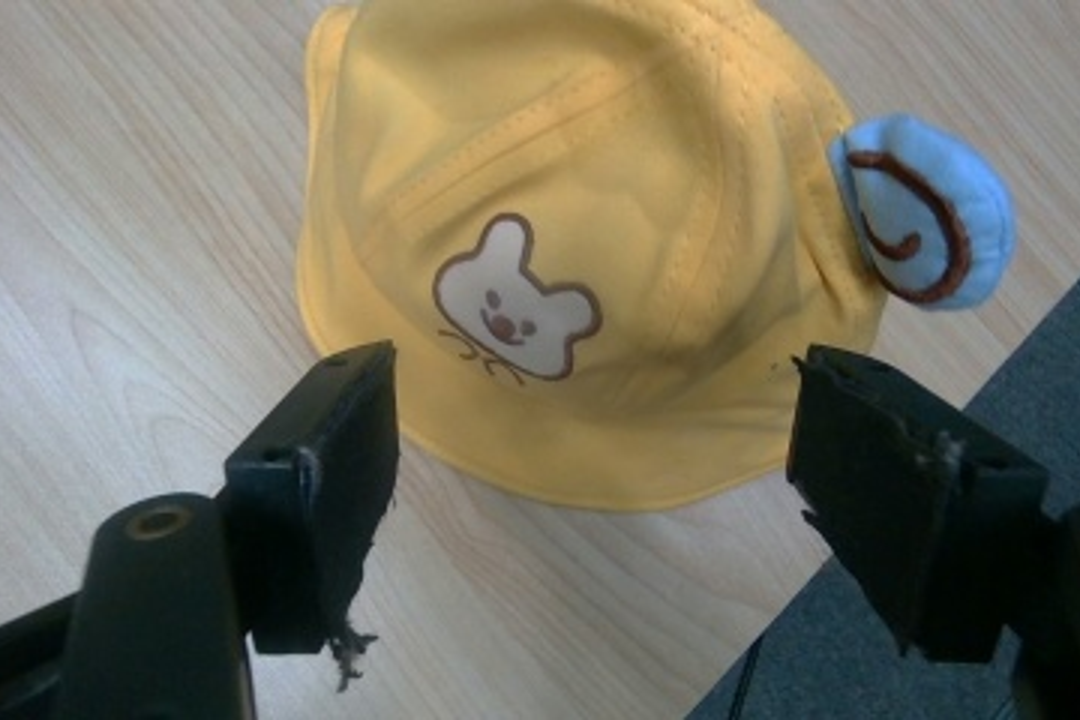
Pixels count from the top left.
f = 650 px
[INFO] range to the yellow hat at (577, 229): 155 millimeters
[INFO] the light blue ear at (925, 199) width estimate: 32 millimeters
